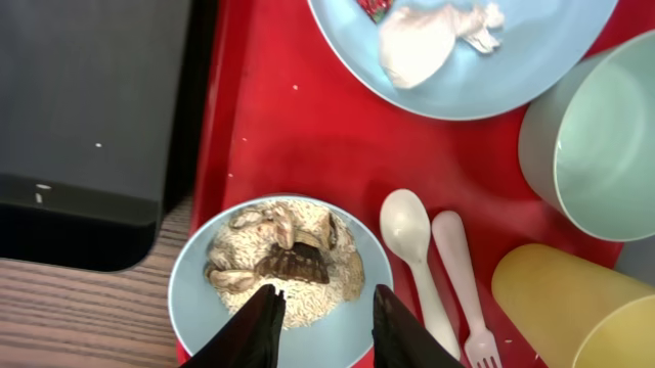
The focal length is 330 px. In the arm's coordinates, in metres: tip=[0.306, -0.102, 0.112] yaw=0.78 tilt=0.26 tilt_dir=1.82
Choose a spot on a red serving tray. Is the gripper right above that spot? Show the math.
Red serving tray: at (305, 136)
Going straight down, the gripper lands at: (302, 199)
Gap right in the picture ≈ 0.003 m
Gap up in the picture ≈ 0.037 m
Picture right, in the arm's axes = (cos(yaw), sin(yaw)) = (cos(0.78), sin(0.78)) = (0.711, 0.703)
Picture up, in the arm's axes = (-sin(yaw), cos(yaw)) = (-0.703, 0.711)
Move = gap right × picture right + gap up × picture up = 0.003 × (0.711, 0.703) + 0.037 × (-0.703, 0.711) = (-0.024, 0.028) m
Goal = tip + move = (0.306, -0.102) + (-0.024, 0.028) = (0.282, -0.074) m
Length of the move = √((-0.024)² + 0.028²) = 0.037 m
Lined up (within 0.02 m)? 0.037 ≥ 0.02, so no
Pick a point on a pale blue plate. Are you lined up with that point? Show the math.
Pale blue plate: at (481, 86)
Going straight down, the gripper lands at: (302, 199)
Gap right in the picture ≈ 0.111 m
Gap up in the picture ≈ 0.068 m
Picture right, in the arm's axes = (cos(yaw), sin(yaw)) = (cos(0.78), sin(0.78)) = (0.711, 0.703)
Picture up, in the arm's axes = (-sin(yaw), cos(yaw)) = (-0.703, 0.711)
Move = gap right × picture right + gap up × picture up = 0.111 × (0.711, 0.703) + 0.068 × (-0.703, 0.711) = (0.031, 0.126) m
Goal = tip + move = (0.306, -0.102) + (0.031, 0.126) = (0.337, 0.024) m
Length of the move = √(0.031² + 0.126²) = 0.130 m
Lined up (within 0.02 m)? 0.130 ≥ 0.02, so no
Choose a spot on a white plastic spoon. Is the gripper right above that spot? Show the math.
White plastic spoon: at (403, 216)
Going straight down, the gripper lands at: (302, 199)
Gap right in the picture ≈ 0.066 m
Gap up in the picture ≈ -0.014 m
Picture right, in the arm's axes = (cos(yaw), sin(yaw)) = (cos(0.78), sin(0.78)) = (0.711, 0.703)
Picture up, in the arm's axes = (-sin(yaw), cos(yaw)) = (-0.703, 0.711)
Move = gap right × picture right + gap up × picture up = 0.066 × (0.711, 0.703) + (-0.014) × (-0.703, 0.711) = (0.057, 0.036) m
Goal = tip + move = (0.306, -0.102) + (0.057, 0.036) = (0.363, -0.066) m
Length of the move = √(0.057² + 0.036²) = 0.067 m
Lined up (within 0.02 m)? 0.067 ≥ 0.02, so no
